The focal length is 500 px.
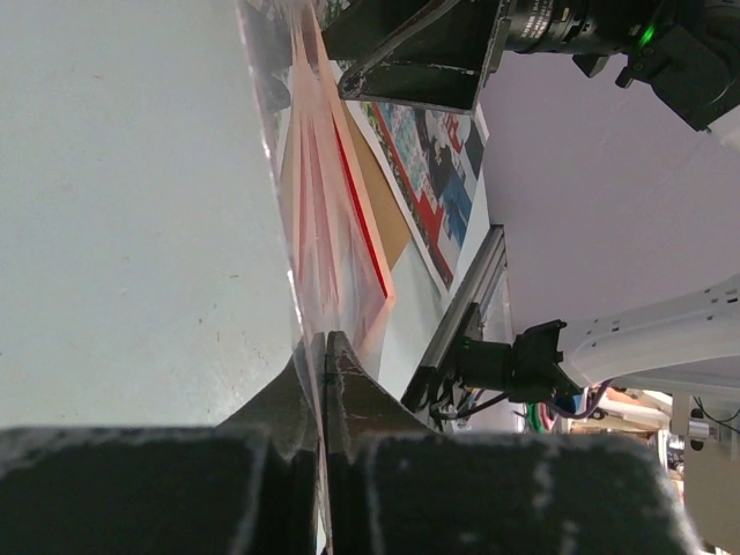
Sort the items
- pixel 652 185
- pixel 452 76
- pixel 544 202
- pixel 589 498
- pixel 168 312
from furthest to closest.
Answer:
1. pixel 544 202
2. pixel 652 185
3. pixel 452 76
4. pixel 168 312
5. pixel 589 498

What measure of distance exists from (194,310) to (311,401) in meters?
0.197

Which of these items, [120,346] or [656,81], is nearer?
[120,346]

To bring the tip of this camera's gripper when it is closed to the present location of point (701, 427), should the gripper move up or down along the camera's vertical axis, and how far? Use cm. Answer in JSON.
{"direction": "down", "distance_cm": 29.0}

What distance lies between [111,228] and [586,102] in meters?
0.706

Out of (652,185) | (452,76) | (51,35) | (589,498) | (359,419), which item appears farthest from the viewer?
(652,185)

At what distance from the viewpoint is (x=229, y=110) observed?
28.8 centimetres

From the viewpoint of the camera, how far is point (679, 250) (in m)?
0.799

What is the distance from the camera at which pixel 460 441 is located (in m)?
0.034

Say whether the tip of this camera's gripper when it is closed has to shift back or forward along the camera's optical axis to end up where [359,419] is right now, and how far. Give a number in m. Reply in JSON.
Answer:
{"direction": "back", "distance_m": 0.068}

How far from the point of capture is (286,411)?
0.084 metres

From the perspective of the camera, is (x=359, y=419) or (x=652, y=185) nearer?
(x=359, y=419)

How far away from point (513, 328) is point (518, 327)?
0.011 metres

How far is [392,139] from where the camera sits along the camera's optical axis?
478mm

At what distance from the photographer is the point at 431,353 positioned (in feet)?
1.955

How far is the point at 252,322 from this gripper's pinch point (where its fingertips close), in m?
0.174

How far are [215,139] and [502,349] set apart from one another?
473 millimetres

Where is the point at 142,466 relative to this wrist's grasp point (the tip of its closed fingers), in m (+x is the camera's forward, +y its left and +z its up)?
(-0.118, 0.001, 0.007)

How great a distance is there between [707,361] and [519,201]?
42.7 centimetres

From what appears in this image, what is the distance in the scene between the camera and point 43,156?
0.192 meters

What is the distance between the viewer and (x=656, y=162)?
0.744 metres

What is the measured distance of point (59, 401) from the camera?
7.91 inches

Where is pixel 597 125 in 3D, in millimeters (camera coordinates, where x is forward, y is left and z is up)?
(746, -328, 221)

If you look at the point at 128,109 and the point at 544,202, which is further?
the point at 544,202

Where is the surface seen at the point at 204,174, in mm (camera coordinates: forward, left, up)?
(271, 93, 58)

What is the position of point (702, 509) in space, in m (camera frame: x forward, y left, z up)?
(1.046, -0.666, -0.467)

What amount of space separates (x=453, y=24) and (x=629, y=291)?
0.725 m
